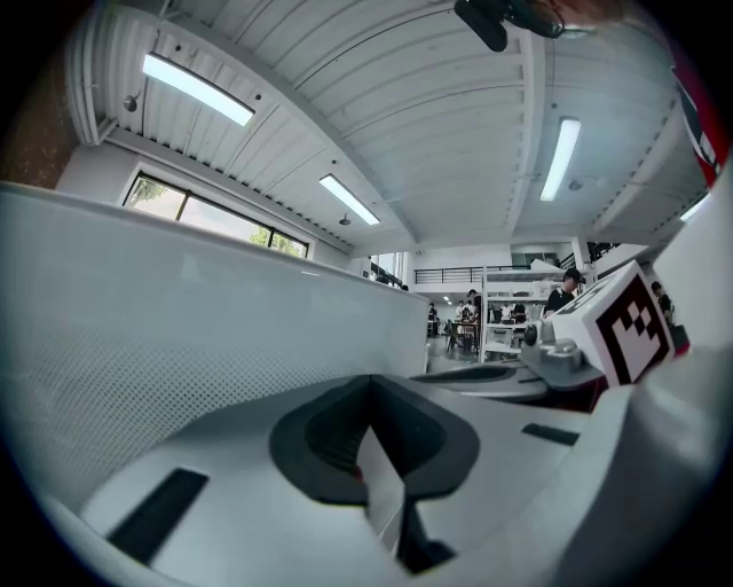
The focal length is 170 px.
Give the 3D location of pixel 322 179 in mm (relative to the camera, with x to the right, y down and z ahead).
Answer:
(-537, -1315, 1763)

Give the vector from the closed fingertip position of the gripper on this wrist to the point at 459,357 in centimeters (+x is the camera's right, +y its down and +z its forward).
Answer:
(195.3, 133.8, 323.7)

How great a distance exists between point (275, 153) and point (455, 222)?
3.19 m

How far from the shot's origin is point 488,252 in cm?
430.7

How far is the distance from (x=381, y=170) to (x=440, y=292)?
3.64 meters

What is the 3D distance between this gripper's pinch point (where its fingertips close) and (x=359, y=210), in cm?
260.8

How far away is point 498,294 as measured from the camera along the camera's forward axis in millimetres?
2613

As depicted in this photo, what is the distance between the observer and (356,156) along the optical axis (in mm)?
1743

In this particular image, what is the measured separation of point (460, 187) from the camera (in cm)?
209.8

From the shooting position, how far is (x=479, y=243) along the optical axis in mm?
3072

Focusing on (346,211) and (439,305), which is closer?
(346,211)

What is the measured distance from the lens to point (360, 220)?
11.028 feet

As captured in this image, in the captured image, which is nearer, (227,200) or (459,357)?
(227,200)

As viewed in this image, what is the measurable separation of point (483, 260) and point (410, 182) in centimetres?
348.5

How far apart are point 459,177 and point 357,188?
1.48 metres

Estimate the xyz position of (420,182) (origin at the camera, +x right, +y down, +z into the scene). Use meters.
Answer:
(0.737, -1.554, 2.152)

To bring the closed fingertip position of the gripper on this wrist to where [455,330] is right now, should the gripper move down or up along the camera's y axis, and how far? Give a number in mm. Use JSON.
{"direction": "down", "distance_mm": 931}

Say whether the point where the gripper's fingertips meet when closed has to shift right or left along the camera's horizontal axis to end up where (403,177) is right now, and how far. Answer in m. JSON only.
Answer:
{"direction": "right", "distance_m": 0.469}

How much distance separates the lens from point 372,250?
13.813ft

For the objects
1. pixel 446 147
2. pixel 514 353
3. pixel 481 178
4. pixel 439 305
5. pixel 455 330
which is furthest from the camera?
pixel 439 305

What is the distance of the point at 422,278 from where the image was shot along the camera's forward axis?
4814 millimetres

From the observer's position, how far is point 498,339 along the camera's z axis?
232.6cm

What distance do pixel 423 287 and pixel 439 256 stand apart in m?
1.01

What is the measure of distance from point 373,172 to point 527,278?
296.7cm

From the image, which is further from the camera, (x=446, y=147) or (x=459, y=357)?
(x=459, y=357)

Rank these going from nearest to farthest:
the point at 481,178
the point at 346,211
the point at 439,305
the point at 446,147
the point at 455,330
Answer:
the point at 446,147
the point at 481,178
the point at 346,211
the point at 455,330
the point at 439,305

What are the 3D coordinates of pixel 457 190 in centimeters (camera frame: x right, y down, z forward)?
(131.7, -151.1, 218.4)
